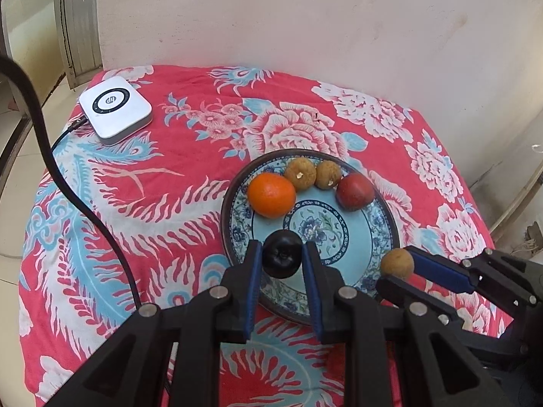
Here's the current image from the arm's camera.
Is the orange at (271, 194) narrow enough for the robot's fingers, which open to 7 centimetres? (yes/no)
yes
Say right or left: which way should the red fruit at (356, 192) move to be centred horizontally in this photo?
left
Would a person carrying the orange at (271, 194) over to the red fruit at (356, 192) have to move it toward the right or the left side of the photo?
right
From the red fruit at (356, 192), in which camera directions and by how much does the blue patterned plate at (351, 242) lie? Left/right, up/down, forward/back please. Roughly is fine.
left 0 centimetres, down 4 centimetres, forward 0 centimetres
